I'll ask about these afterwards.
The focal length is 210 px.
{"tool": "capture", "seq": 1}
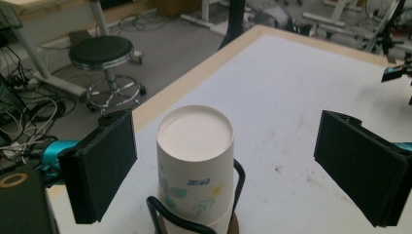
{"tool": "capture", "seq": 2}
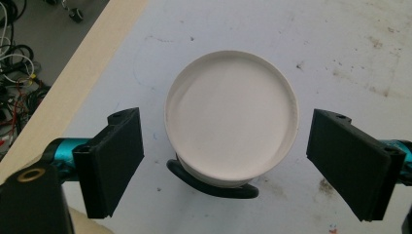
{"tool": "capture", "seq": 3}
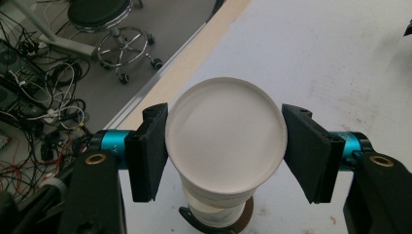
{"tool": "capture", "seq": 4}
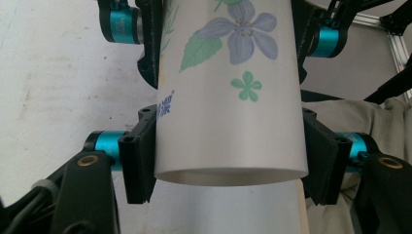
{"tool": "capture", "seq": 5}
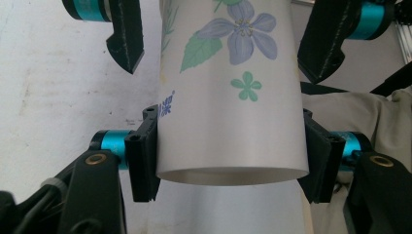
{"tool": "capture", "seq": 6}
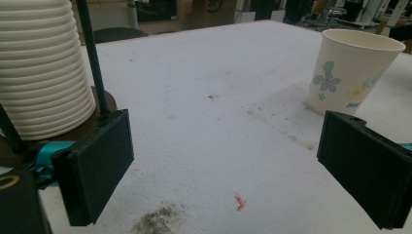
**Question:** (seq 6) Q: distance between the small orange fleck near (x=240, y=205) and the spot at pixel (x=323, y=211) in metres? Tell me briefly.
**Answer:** 0.06m

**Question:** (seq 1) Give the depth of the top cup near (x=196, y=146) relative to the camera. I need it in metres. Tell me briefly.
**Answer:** The camera is 0.13m from the top cup near (x=196, y=146).

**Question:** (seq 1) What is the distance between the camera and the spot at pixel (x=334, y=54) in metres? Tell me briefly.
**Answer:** Maybe 0.63m.

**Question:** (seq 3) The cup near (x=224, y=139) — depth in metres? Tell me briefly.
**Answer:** Its depth is about 0.08m.

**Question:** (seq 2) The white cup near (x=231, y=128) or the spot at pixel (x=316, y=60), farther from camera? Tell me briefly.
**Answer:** My answer is the spot at pixel (x=316, y=60).

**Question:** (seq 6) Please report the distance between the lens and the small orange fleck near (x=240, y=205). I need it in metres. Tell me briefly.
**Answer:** Roughly 0.14m.

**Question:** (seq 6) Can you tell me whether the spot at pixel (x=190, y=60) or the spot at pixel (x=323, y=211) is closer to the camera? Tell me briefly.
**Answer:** Closer: the spot at pixel (x=323, y=211)

